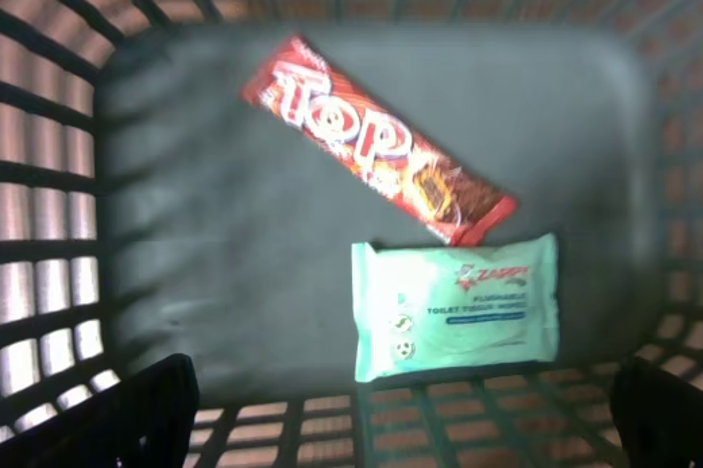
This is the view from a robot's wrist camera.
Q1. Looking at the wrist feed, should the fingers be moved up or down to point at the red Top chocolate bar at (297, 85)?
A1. up

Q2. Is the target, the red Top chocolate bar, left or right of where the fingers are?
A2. left

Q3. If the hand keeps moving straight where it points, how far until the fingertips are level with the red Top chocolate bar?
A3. 0.201 m

